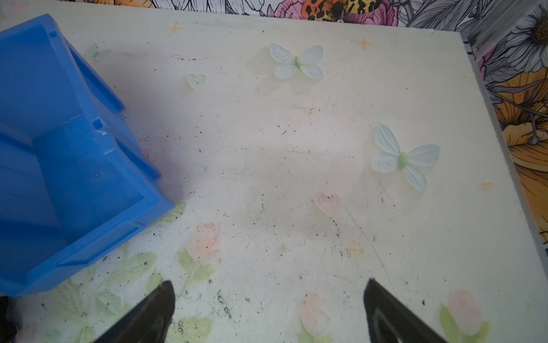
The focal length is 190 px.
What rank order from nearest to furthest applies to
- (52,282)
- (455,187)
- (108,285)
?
(52,282) → (108,285) → (455,187)

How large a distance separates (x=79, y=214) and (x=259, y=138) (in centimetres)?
26.6

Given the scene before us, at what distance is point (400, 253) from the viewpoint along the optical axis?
25.6 centimetres

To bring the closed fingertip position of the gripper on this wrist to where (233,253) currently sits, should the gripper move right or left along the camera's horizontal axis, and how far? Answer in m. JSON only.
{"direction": "left", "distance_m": 0.045}

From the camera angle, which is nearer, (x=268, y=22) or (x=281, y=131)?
(x=281, y=131)

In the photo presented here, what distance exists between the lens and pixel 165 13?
0.39 meters

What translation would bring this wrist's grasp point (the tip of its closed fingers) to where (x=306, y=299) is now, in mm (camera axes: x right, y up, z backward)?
(47, -86, -142)

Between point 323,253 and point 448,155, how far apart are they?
0.835ft

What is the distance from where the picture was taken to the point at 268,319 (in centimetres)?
22.9

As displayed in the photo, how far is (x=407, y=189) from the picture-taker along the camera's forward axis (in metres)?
0.28

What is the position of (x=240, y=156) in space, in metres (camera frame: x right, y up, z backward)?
(-0.044, 0.034, -0.295)

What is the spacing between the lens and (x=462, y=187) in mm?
288

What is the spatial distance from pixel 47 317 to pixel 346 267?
1.196 feet

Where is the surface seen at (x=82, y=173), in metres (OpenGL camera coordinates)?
(-0.270, 0.011, -0.277)

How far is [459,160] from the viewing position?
11.91 inches

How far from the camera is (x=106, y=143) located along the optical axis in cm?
17.2

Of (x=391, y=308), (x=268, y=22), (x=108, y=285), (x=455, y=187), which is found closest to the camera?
(x=391, y=308)

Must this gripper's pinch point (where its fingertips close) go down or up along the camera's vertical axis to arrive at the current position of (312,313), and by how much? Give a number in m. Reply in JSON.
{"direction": "down", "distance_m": 0.100}

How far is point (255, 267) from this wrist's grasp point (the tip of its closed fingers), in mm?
162

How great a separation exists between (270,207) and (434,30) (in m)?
0.48

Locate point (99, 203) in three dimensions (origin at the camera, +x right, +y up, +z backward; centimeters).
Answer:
(-23.5, -2.9, -26.4)

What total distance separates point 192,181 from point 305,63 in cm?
28.5

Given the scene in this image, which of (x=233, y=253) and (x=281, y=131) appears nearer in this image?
(x=233, y=253)

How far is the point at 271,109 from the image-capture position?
324mm

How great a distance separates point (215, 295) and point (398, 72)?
1.509 feet

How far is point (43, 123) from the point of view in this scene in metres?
0.28

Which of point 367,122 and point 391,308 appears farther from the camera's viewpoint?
point 367,122
